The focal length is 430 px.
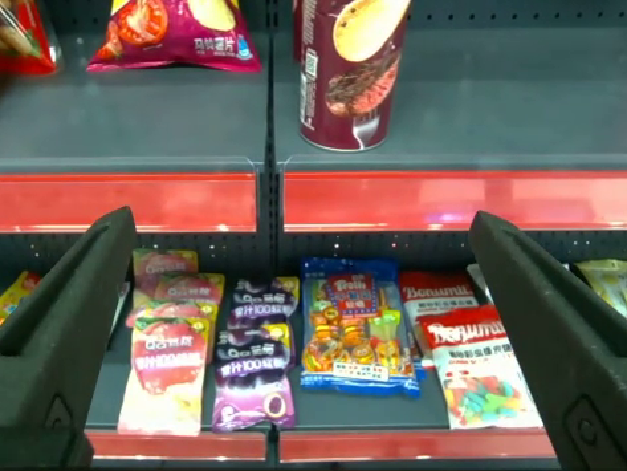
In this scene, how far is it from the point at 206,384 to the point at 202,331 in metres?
0.073

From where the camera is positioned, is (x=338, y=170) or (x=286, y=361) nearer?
(x=338, y=170)

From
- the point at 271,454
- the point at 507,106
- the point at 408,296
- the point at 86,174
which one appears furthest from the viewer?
the point at 408,296

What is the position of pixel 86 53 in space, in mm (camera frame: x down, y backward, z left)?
(-189, -429, 235)

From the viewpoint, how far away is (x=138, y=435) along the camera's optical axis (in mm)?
526

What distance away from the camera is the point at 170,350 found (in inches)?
22.85

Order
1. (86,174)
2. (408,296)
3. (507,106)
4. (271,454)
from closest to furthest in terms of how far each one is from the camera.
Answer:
(86,174)
(507,106)
(271,454)
(408,296)

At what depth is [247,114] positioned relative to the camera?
13.39 inches

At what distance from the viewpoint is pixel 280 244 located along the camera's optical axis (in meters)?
0.725

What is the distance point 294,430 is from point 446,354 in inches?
9.20

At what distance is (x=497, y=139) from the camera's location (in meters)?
0.322

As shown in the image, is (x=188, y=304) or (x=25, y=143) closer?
(x=25, y=143)

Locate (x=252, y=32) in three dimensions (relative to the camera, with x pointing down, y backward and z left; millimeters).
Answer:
(-227, -481, 69)

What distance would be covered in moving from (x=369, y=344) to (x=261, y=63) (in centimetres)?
39.7

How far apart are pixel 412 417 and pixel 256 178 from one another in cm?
43.6

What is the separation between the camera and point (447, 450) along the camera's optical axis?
582 mm

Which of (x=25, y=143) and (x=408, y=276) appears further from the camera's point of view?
(x=408, y=276)

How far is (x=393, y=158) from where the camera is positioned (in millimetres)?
293

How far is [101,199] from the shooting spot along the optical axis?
27.6 cm

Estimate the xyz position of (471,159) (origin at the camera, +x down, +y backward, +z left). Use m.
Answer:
(-0.050, -0.296, -0.103)

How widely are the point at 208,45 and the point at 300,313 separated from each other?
0.413 m

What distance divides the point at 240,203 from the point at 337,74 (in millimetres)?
101

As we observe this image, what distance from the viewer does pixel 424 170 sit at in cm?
28.9
